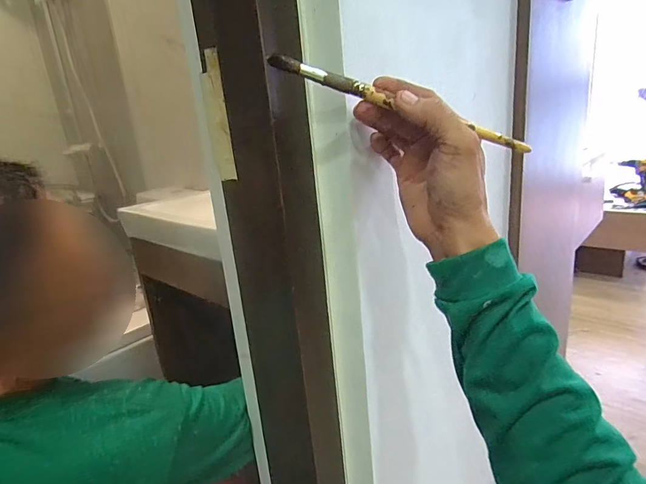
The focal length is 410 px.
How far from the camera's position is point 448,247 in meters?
0.317

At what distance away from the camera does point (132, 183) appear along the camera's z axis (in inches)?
78.89

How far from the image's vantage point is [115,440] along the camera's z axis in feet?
1.377

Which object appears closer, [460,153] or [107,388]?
[460,153]

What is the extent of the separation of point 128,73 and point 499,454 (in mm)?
1979

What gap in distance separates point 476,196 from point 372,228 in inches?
4.66

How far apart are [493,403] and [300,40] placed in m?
0.329

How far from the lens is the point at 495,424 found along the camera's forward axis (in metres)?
0.303

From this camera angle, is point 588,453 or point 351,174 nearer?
point 588,453

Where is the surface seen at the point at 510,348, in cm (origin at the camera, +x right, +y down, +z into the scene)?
(13.5, 7.7, 29.5)

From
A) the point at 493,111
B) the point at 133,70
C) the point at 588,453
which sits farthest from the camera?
the point at 133,70

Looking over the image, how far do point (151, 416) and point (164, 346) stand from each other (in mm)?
713

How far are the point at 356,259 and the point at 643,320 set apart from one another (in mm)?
2071

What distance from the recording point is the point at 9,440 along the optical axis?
1.282 feet

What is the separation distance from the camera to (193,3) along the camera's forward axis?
1.223ft

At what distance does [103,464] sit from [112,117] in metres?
1.920

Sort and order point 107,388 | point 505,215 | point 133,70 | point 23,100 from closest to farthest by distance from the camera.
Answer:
1. point 107,388
2. point 505,215
3. point 133,70
4. point 23,100

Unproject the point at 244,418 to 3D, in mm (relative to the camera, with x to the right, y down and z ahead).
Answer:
(-108, 244, 563)

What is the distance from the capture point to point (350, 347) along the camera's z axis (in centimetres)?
42.3

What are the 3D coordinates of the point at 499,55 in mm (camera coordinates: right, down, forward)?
(246, -260, 568)

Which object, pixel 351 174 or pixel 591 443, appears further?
pixel 351 174

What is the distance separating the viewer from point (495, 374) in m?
0.302

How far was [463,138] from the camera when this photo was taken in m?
0.287
